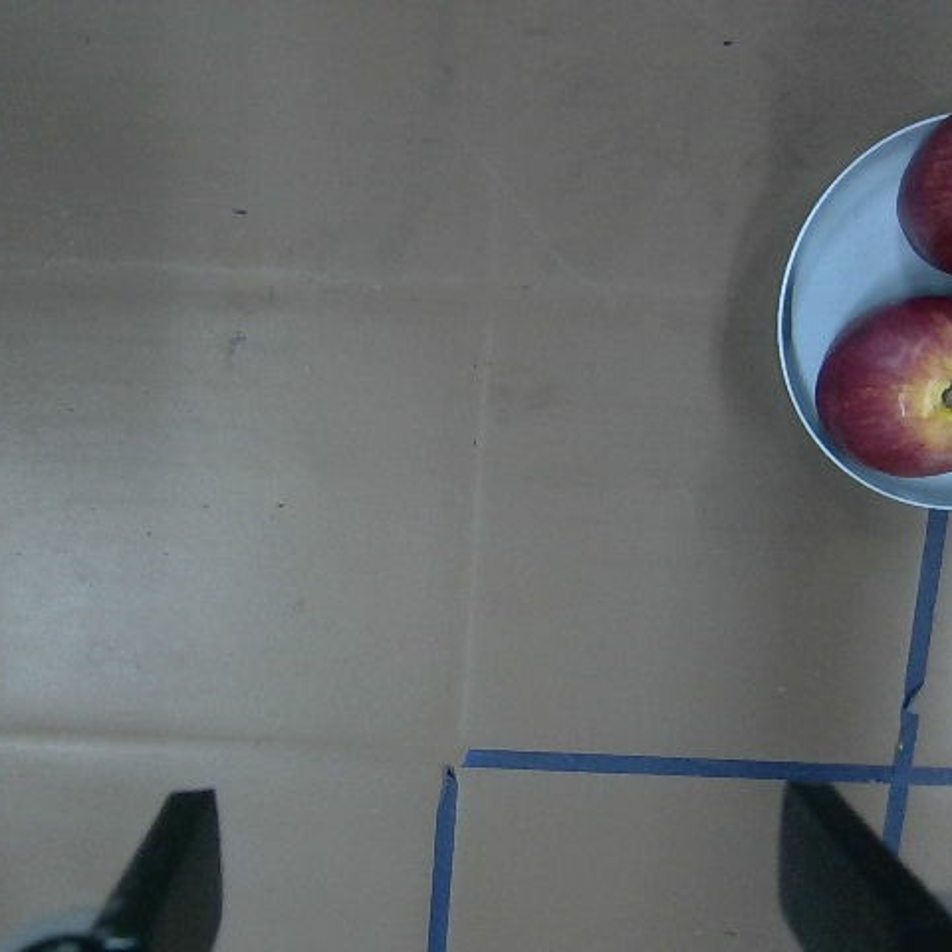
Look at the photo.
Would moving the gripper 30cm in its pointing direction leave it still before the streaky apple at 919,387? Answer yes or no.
No
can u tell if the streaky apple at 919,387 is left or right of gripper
Right!
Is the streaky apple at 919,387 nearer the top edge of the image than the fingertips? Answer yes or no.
Yes
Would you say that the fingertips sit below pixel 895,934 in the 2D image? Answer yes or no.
No
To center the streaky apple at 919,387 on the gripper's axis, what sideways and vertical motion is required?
19.3cm to the right, 7.4cm up
